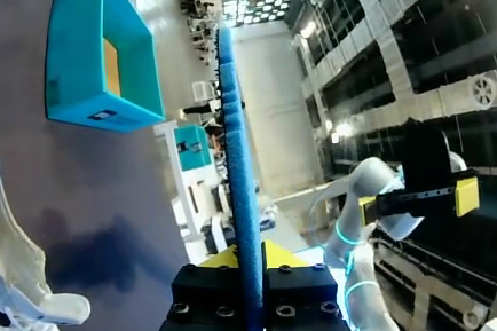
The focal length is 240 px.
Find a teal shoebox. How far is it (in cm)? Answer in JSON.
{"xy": [191, 138], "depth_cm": 152.6}
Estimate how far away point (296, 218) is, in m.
8.249
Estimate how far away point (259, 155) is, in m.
8.882
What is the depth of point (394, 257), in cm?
613.2
